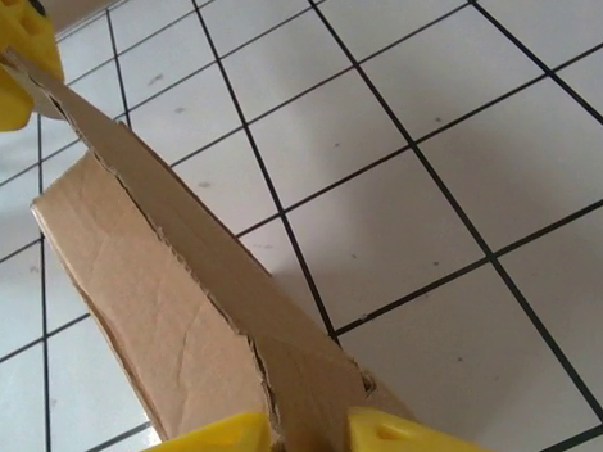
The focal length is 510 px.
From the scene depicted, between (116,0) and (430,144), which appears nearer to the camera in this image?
(430,144)

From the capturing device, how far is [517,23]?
37.1 centimetres

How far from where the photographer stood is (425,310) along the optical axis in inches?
11.12

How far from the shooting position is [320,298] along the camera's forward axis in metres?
0.308

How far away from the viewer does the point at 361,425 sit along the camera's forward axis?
80 millimetres

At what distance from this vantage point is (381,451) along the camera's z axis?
7.1 cm

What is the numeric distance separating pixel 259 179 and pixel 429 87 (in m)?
0.138

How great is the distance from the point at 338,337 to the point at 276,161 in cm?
15.0

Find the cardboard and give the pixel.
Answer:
[167,295]

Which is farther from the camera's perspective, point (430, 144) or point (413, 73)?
point (413, 73)

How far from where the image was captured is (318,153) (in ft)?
1.218

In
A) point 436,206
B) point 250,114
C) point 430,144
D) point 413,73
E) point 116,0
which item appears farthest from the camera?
point 116,0

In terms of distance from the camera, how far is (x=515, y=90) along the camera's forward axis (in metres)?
0.340

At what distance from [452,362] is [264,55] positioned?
314 mm

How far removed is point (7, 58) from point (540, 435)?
0.271 meters

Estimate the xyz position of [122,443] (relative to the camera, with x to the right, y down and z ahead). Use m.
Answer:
(-0.110, 0.133, 0.301)

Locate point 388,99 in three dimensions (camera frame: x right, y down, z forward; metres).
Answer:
(0.063, -0.092, 0.376)

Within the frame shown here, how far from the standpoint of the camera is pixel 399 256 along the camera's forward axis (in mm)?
306
